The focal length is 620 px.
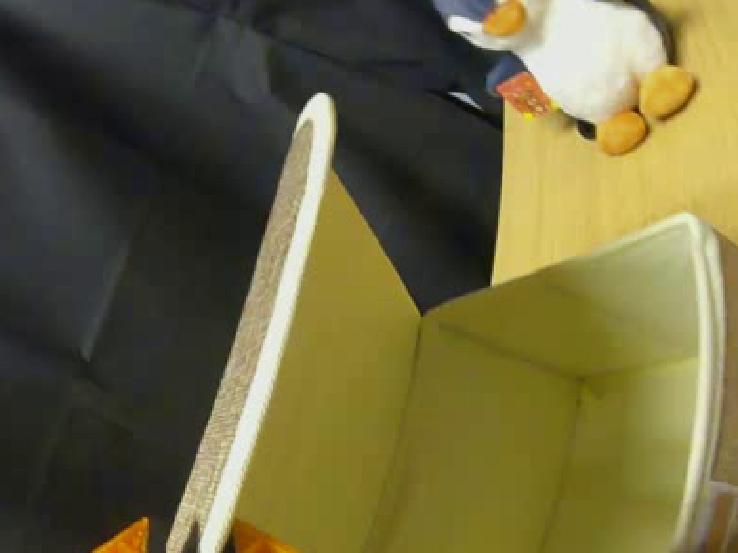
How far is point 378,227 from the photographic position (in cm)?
97.3

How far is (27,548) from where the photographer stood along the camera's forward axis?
0.631 metres

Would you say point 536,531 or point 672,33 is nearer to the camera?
point 536,531

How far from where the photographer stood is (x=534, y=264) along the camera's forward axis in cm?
59.7

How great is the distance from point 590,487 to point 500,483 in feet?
0.243

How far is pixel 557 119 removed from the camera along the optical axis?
62.7cm

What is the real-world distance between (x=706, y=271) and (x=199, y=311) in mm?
714

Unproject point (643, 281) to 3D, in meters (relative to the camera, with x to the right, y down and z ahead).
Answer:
(0.132, 0.003, 0.277)

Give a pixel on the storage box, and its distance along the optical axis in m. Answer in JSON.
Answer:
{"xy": [658, 449], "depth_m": 0.356}

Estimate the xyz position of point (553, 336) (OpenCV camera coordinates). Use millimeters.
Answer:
(111, 40, 360)

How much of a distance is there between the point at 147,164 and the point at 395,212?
0.389m

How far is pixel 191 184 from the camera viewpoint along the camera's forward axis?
2.914ft

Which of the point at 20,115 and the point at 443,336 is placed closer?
the point at 443,336

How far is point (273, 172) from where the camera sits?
0.925 metres

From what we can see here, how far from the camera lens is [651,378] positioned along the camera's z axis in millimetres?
386

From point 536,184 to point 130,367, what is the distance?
0.559 metres

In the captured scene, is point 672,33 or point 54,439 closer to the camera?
point 672,33

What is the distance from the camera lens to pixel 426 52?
0.908 metres
